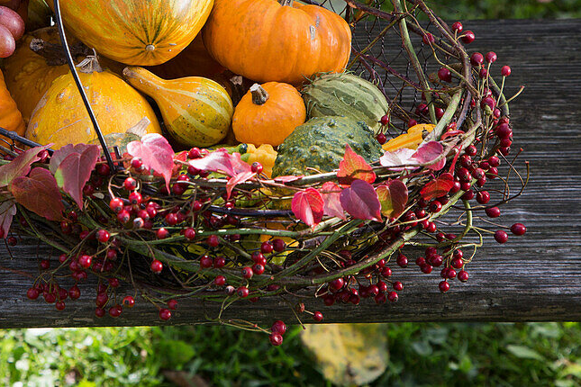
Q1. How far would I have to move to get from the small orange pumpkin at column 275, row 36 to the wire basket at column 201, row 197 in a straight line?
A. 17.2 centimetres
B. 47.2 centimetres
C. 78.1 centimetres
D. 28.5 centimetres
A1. A. 17.2 centimetres

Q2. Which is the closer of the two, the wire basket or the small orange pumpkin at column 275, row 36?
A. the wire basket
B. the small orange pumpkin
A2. A. the wire basket

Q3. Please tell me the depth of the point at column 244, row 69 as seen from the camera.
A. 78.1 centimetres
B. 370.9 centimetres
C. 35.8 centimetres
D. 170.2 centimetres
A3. A. 78.1 centimetres

